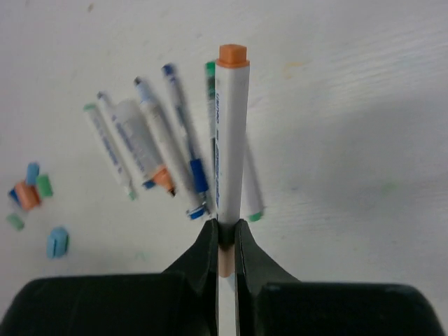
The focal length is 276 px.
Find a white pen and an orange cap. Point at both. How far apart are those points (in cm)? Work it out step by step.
White pen: pixel (230, 133), depth: about 11.0 cm
Orange cap: pixel (233, 53), depth: about 9.5 cm
Gap in the image plane: about 2.5 cm
Depth gap = 11.0 - 9.5 = 1.5 cm
Total distance = sqrt(gap in the image plane^2 + depth gap^2) = sqrt(2.5^2 + 1.5^2) = 2.9 cm
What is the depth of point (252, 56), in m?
0.201
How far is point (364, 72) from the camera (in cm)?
16.9
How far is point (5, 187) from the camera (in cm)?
43.6
